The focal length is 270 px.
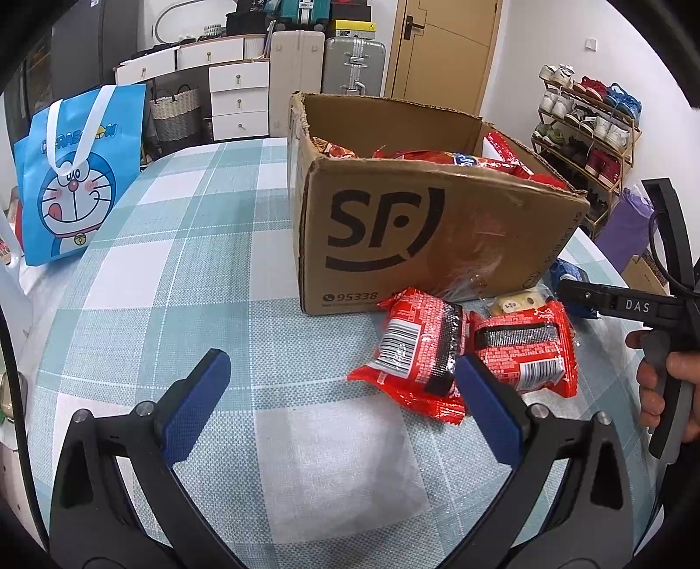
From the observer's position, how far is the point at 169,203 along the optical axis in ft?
1.084

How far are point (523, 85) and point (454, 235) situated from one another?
10.117 ft

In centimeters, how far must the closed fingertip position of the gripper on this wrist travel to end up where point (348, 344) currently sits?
8.4

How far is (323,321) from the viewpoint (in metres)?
0.224

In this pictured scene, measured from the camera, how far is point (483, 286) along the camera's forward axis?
0.758 feet

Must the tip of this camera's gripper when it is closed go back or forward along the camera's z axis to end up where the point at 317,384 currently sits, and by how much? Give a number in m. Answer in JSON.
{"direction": "forward", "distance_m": 0.054}

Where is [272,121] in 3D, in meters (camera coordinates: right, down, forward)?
(-0.549, -1.214, 1.841)

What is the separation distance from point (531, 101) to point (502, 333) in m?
2.951

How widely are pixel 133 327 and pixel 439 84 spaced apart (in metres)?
3.171

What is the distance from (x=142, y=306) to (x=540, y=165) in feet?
1.458

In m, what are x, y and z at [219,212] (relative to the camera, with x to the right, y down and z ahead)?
(-0.161, -0.082, 0.321)

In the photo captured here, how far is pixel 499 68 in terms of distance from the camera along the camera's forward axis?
6.604ft

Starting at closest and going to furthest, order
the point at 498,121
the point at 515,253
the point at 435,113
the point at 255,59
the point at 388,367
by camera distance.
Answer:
the point at 388,367, the point at 515,253, the point at 435,113, the point at 255,59, the point at 498,121

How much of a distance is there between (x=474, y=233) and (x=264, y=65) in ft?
6.956

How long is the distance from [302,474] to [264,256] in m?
0.206

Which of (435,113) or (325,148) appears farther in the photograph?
(435,113)

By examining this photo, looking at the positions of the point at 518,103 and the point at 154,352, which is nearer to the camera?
the point at 154,352

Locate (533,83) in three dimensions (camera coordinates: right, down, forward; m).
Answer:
(1.899, -1.895, 1.645)

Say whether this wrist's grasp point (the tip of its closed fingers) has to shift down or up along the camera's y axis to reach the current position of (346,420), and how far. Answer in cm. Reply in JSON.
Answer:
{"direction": "down", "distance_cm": 6.6}

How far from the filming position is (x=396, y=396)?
0.528 feet

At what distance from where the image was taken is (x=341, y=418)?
0.168 m

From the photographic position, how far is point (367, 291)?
0.207 m

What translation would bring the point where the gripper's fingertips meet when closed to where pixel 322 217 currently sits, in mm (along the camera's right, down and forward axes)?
(-11, -66, 18)

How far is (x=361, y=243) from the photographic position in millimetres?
168

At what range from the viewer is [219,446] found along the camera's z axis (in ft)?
0.461

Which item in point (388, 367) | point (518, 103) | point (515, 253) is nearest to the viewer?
point (388, 367)

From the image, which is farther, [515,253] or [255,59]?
[255,59]
